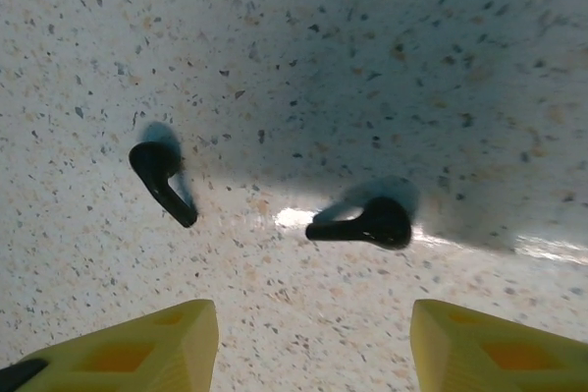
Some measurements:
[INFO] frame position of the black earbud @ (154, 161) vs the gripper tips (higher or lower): higher
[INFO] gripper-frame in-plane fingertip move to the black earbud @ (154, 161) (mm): left 51 and up 21
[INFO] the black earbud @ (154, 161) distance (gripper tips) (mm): 72
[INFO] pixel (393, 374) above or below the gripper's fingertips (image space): below
